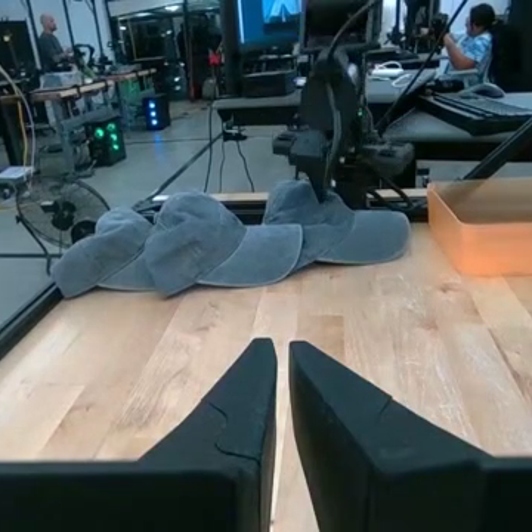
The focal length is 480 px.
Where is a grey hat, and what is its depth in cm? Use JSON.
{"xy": [352, 237], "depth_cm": 61.7}
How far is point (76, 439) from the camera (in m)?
0.385
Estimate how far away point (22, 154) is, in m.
4.720
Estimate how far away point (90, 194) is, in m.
2.664
